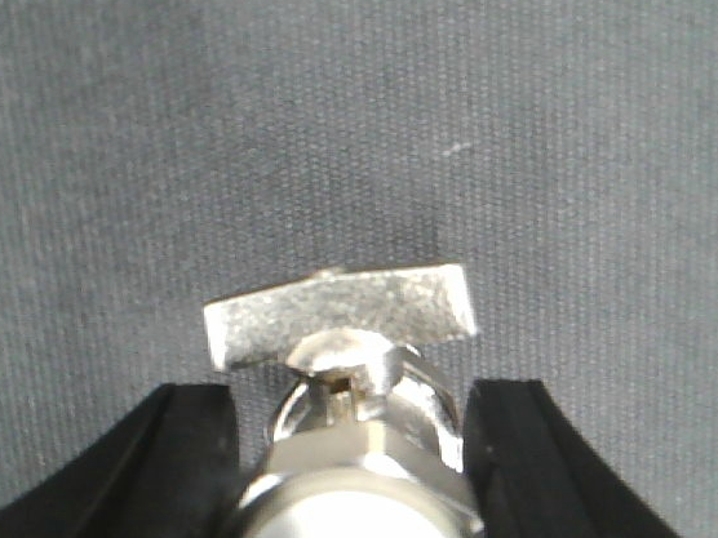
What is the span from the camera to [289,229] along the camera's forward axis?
0.491ft

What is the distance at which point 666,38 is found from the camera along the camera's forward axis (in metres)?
0.146

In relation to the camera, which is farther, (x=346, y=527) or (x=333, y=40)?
(x=333, y=40)

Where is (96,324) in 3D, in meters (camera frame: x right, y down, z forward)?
(-0.063, 0.013, 0.153)

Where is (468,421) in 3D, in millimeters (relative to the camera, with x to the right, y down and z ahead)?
(17, 24, 103)

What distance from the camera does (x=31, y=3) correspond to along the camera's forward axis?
14.0cm

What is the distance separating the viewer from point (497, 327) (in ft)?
0.511

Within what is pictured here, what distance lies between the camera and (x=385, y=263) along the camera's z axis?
0.152 m

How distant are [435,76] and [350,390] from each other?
0.259ft

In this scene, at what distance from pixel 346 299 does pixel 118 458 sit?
47 mm

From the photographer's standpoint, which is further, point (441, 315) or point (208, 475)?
point (441, 315)

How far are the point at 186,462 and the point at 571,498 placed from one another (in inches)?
1.95

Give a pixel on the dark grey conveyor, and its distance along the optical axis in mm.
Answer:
(134, 130), 147 mm

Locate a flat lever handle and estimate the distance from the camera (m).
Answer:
(344,311), 0.115 m

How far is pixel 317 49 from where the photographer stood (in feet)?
0.473

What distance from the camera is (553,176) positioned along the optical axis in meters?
0.153

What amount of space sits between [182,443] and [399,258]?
0.075 meters

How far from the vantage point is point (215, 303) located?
11.8cm

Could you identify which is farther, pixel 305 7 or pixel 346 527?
pixel 305 7

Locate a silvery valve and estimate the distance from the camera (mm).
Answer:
(351, 479), 82 mm
